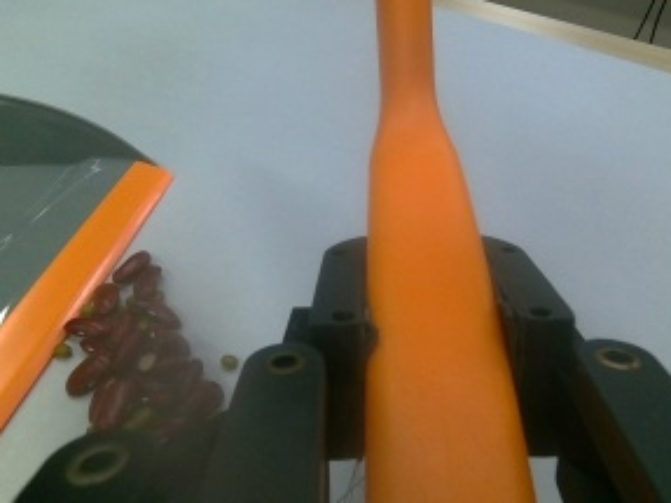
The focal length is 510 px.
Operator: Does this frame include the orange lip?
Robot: Yes.
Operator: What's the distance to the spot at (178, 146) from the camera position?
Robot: 24.6 cm.
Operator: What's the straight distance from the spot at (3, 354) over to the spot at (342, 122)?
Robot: 17.3 cm.
